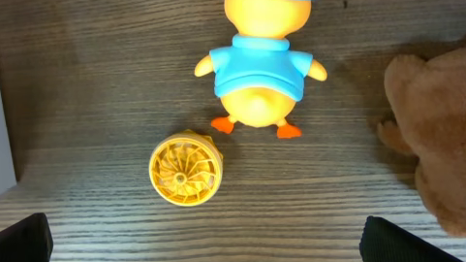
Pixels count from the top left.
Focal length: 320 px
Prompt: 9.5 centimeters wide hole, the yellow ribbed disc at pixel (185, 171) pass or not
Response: Yep

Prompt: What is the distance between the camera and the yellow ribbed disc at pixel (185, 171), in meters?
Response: Somewhere near 0.216 meters.

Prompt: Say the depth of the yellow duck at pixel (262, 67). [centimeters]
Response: I'd say 17.7 centimeters.

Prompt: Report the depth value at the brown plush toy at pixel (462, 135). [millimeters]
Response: Roughly 149 millimeters from the viewpoint.

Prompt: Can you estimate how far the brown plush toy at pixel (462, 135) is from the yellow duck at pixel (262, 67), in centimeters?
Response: Just about 10.2 centimeters.

